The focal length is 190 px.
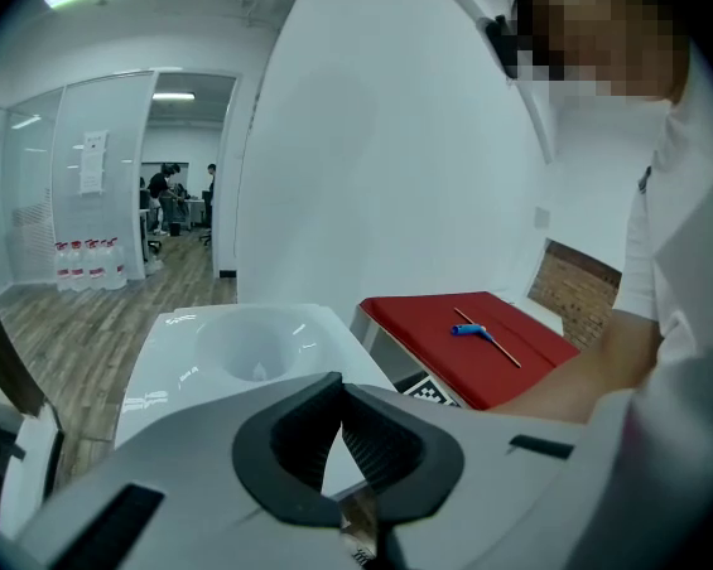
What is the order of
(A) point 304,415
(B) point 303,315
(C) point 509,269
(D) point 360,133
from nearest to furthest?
(A) point 304,415 → (B) point 303,315 → (D) point 360,133 → (C) point 509,269

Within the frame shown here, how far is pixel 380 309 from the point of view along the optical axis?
612 mm

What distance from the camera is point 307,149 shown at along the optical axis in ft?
1.186

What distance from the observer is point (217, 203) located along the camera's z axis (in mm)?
1675

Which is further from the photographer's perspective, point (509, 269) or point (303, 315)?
point (509, 269)

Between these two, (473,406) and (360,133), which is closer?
(473,406)

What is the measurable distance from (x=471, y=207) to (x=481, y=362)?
2.212ft

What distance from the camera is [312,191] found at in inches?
16.15

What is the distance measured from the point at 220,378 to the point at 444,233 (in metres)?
0.833

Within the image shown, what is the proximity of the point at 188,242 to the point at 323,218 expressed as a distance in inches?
159.49

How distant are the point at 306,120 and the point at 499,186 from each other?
41.03 inches

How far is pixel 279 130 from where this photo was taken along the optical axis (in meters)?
0.314

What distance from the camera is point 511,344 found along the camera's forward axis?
0.582 meters

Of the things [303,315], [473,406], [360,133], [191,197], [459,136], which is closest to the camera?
[303,315]

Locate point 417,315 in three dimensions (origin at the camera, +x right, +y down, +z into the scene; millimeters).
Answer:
(205, 103, 627)

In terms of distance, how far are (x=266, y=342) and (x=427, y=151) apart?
681 mm

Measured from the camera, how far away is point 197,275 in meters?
1.904

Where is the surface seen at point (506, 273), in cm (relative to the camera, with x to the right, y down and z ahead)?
(131.2, -11.3, 145.1)

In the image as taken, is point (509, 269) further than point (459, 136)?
Yes

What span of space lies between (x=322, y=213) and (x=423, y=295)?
1.890ft

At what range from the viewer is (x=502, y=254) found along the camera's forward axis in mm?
1224

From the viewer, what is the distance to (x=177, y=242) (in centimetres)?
274.6

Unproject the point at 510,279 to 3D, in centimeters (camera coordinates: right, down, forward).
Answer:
(149.1, -6.5, 159.5)
